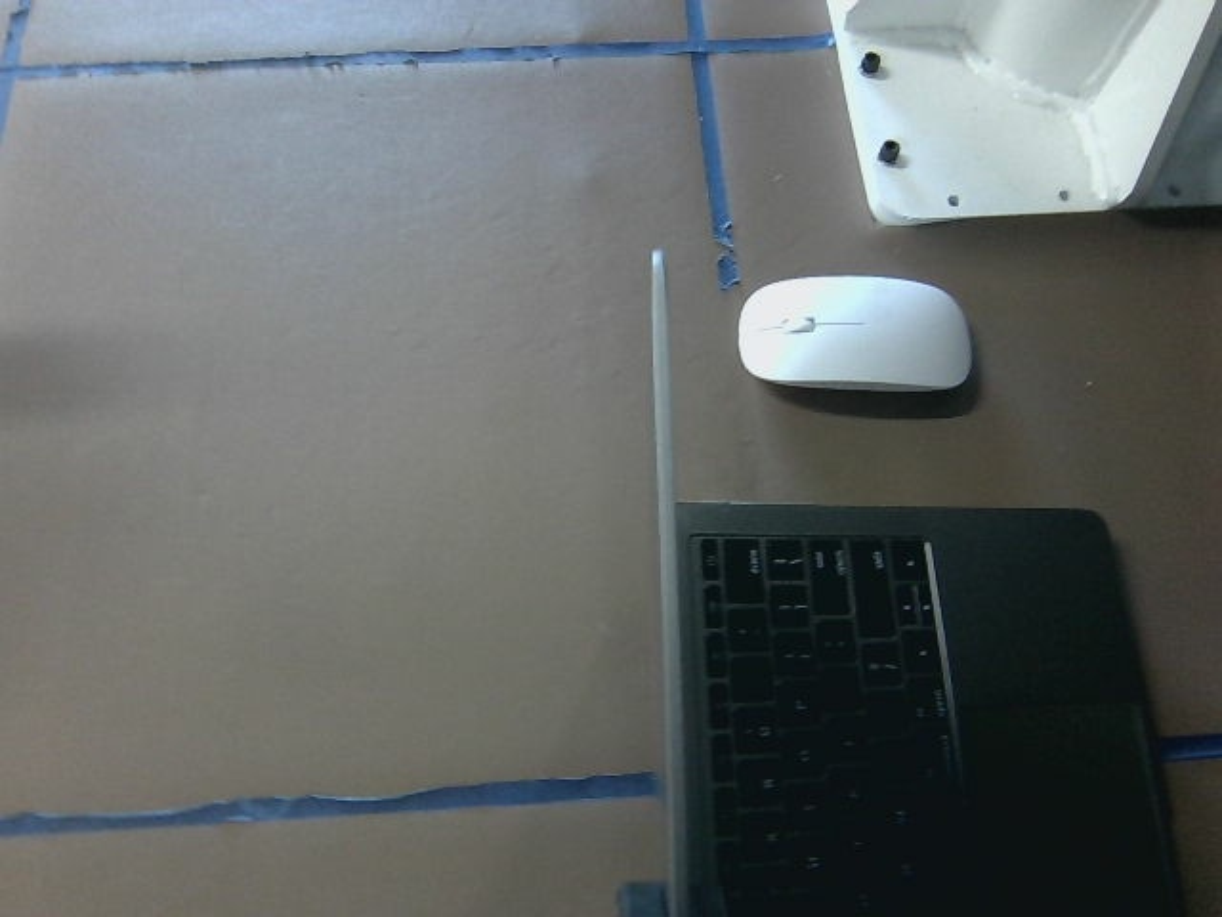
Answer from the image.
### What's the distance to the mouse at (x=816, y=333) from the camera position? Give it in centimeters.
42.4 cm

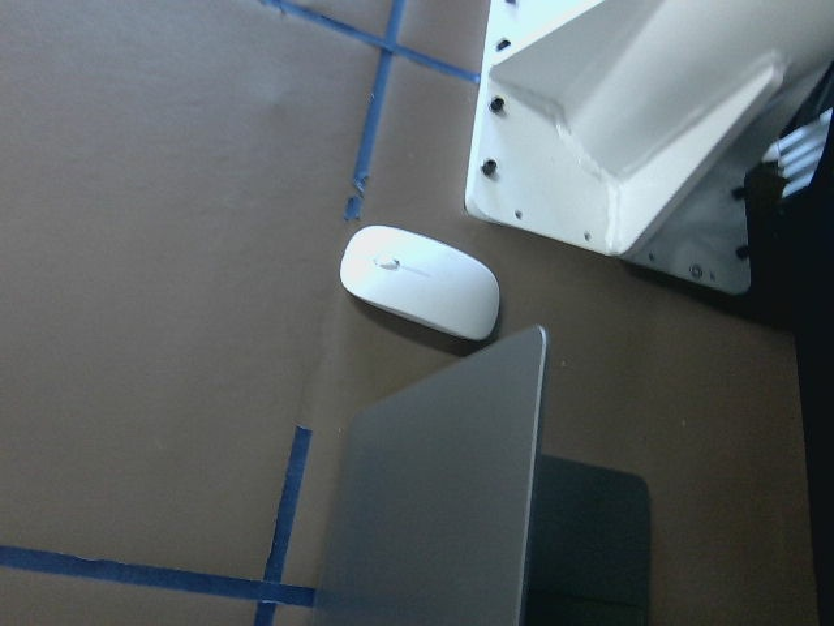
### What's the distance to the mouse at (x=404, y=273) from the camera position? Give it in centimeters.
39.1 cm

